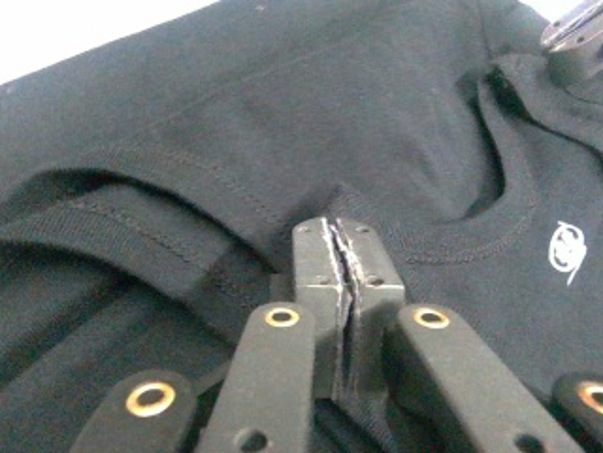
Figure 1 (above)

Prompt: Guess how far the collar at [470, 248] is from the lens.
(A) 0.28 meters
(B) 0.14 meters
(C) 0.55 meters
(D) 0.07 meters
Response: (B)

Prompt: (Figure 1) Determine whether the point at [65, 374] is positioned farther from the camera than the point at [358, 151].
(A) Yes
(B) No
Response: (B)

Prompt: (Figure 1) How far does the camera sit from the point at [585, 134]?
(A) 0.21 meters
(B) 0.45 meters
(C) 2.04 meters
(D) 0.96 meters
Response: (A)

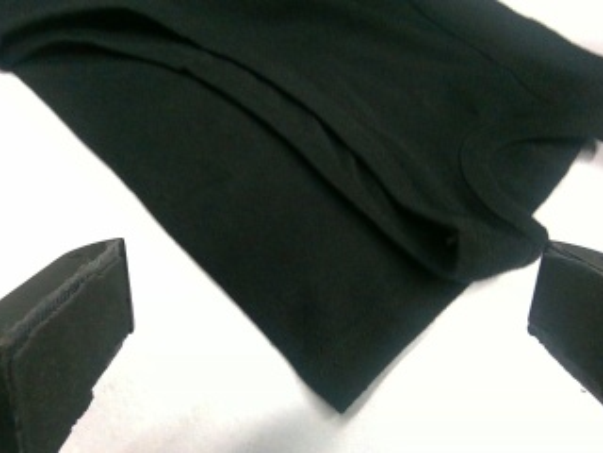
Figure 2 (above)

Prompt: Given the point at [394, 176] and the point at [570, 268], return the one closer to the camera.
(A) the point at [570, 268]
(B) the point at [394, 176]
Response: (A)

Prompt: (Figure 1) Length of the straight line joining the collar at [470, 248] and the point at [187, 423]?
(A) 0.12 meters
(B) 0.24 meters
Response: (A)

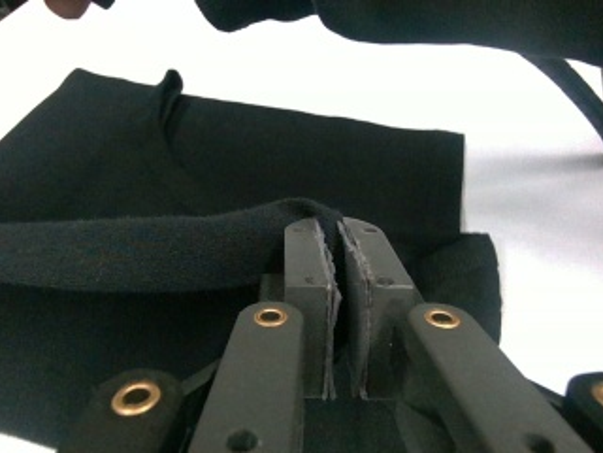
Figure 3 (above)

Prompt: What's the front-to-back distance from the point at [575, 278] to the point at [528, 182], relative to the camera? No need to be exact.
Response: 0.04 meters.

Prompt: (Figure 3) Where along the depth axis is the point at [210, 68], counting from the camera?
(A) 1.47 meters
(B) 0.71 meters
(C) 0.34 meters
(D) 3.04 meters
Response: (C)

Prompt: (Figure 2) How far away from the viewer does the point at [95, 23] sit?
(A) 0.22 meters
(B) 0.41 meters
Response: (A)

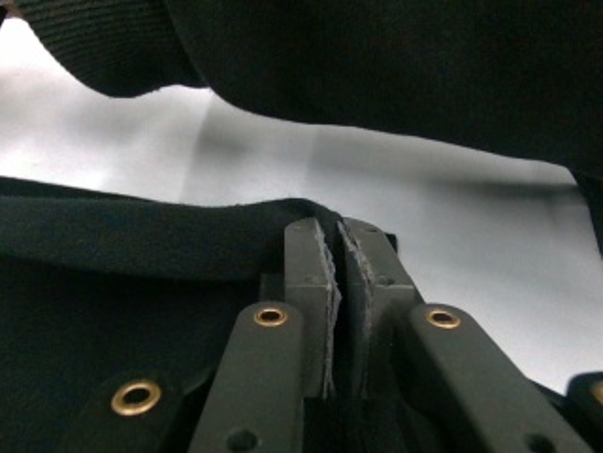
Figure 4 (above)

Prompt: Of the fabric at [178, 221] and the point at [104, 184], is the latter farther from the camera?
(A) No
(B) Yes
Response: (B)

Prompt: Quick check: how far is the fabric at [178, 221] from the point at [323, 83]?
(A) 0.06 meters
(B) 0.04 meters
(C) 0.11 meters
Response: (A)

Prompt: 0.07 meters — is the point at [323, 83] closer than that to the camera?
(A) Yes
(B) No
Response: (B)

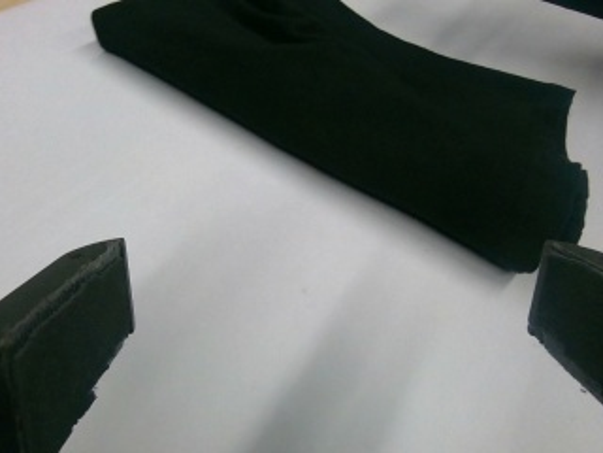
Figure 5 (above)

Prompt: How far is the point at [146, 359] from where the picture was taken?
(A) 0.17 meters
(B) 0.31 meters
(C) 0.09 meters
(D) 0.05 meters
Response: (A)

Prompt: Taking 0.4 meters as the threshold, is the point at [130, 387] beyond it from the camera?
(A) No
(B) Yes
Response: (A)

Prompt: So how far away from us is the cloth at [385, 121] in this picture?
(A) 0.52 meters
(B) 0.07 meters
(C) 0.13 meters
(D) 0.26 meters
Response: (D)

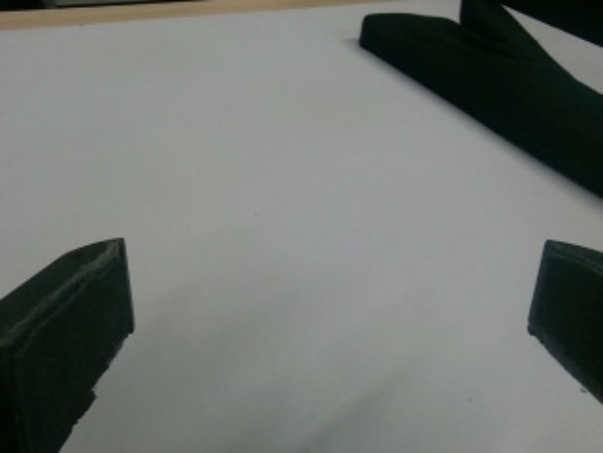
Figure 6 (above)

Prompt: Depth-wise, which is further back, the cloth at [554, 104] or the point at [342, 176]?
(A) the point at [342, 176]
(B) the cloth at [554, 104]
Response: (B)

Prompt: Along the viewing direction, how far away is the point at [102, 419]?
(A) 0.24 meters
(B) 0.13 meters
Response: (B)

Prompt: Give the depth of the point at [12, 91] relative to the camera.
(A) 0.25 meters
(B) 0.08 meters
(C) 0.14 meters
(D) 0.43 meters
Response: (A)

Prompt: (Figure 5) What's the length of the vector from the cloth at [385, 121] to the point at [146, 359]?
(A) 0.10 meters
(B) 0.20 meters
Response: (B)

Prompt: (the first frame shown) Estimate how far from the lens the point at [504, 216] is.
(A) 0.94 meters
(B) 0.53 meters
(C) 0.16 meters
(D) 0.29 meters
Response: (C)

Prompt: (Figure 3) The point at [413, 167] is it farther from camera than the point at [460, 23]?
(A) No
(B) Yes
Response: (B)

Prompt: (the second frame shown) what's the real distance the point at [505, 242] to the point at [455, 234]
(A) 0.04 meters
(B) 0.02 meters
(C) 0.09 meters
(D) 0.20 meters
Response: (B)

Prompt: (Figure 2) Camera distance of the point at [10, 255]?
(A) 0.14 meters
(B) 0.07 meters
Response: (A)

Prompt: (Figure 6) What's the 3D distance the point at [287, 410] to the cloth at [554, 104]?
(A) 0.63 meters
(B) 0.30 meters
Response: (B)

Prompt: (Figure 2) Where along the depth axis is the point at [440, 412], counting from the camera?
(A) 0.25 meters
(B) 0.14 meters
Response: (B)

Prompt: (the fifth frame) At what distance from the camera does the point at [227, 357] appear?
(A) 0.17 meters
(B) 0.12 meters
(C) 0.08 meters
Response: (A)

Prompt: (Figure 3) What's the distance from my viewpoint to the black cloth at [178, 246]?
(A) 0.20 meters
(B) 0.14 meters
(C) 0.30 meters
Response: (B)

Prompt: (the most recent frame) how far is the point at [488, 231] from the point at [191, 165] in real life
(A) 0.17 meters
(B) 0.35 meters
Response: (A)

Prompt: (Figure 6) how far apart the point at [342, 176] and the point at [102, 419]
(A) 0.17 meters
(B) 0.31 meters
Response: (A)

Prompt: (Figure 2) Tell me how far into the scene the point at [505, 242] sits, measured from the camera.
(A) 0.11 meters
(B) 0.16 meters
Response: (B)

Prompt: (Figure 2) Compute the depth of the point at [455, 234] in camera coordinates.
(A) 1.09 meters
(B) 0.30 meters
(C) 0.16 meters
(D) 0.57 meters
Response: (C)

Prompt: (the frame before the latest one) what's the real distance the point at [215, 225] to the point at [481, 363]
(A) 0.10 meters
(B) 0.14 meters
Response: (B)

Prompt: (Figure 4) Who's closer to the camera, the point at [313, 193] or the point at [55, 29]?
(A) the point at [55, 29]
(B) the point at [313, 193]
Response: (A)

